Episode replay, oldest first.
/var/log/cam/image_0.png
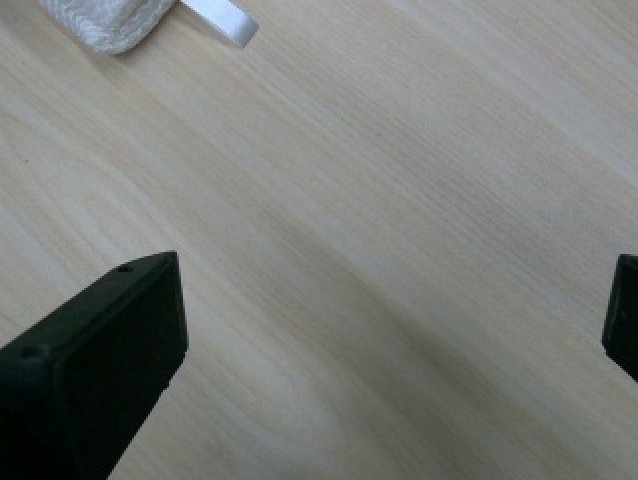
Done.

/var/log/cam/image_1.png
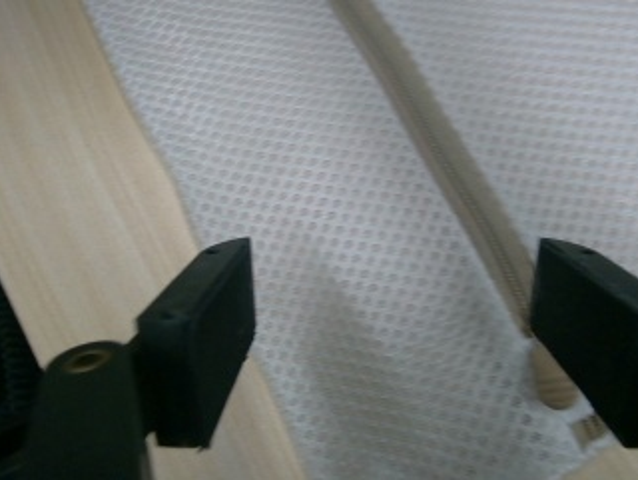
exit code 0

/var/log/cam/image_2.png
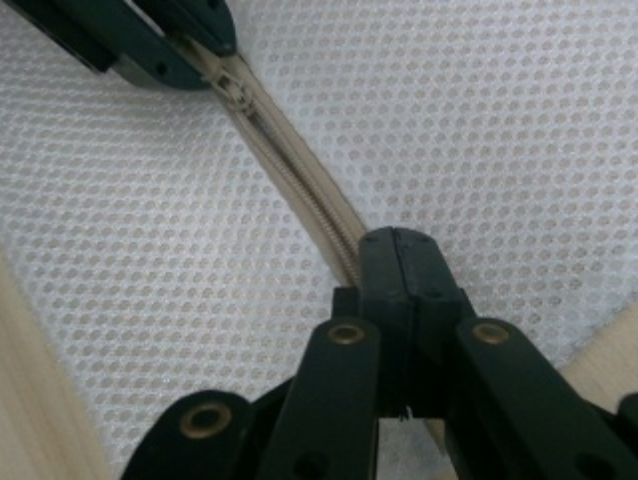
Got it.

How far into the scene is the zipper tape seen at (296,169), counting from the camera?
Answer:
11.9 cm
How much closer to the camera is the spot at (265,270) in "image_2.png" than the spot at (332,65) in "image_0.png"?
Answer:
3.9 cm
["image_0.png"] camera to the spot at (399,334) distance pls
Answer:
14.3 cm
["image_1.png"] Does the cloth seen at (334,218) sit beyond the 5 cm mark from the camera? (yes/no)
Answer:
Yes
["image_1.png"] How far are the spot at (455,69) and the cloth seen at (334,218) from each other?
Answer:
6.1 cm
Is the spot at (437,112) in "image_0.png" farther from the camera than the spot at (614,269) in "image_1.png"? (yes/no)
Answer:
Yes
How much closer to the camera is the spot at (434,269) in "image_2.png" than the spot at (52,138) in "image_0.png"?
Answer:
9.2 cm
